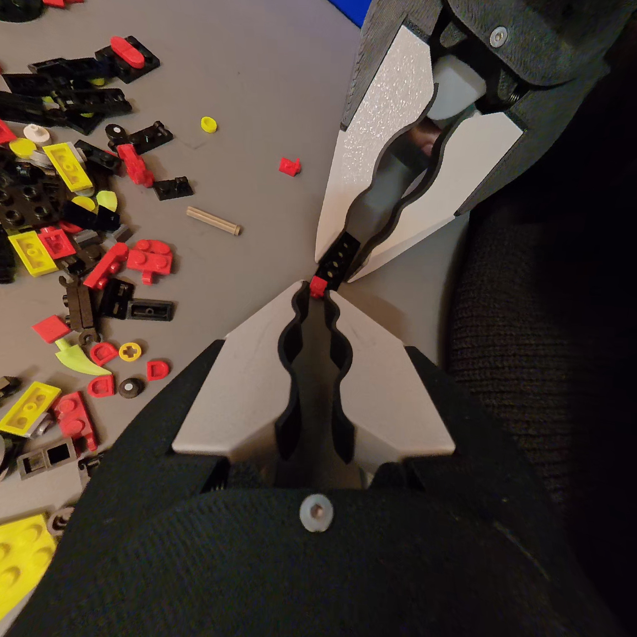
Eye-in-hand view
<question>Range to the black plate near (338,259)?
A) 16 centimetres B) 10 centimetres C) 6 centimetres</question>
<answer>A)</answer>
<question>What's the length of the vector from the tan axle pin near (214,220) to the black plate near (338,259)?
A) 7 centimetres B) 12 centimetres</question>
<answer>A)</answer>
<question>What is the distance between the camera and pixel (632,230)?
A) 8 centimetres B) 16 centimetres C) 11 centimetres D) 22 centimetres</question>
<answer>B)</answer>
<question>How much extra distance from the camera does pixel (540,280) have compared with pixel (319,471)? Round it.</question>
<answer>3 centimetres</answer>
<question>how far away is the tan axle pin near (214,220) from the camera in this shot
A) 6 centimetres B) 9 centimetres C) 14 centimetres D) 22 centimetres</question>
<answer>C)</answer>
